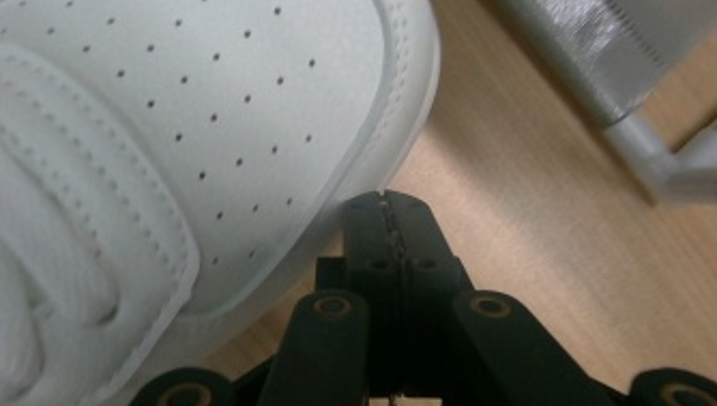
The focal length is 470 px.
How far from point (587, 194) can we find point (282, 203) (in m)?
0.109

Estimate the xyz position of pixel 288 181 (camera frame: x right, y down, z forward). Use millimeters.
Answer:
(-16, -5, 105)

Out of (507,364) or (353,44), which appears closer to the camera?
(507,364)

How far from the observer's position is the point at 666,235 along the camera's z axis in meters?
0.163

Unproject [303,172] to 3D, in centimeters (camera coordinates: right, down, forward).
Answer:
(-1.3, -0.7, 10.6)

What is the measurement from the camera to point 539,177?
0.157 meters

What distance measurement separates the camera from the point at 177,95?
0.320 ft

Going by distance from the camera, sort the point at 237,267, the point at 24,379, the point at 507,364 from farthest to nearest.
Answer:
the point at 237,267
the point at 24,379
the point at 507,364

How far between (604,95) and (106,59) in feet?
0.462

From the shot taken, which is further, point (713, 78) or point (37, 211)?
point (713, 78)

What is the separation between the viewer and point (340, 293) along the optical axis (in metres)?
0.074

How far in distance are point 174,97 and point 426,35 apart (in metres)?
0.060

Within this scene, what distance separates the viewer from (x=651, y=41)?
0.511ft

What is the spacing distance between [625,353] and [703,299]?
0.110 ft

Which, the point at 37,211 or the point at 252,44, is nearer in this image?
the point at 37,211

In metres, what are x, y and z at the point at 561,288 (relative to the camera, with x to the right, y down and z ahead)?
(0.068, 0.029, 0.160)

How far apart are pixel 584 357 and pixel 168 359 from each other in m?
0.136

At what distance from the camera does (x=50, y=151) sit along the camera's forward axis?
8.4 cm

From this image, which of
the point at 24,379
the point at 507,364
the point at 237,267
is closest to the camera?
the point at 507,364

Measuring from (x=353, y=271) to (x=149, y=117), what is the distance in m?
0.055

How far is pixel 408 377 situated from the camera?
3.03 inches

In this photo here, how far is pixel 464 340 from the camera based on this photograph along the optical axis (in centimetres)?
6.5

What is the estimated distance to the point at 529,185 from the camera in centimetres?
15.7
